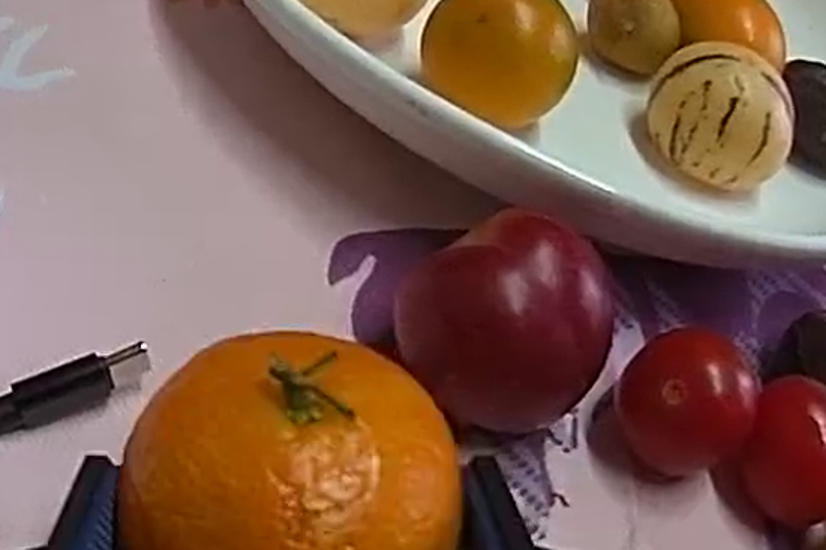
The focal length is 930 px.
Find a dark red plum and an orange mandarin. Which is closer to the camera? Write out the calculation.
Dark red plum: pixel (504, 340), depth ≈ 15.2 cm
Orange mandarin: pixel (291, 507), depth ≈ 9.9 cm
Depths: 9.9 < 15.2
Closer to the camera: orange mandarin
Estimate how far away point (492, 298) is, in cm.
15.3
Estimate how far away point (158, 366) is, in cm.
17.1
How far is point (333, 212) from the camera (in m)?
0.207
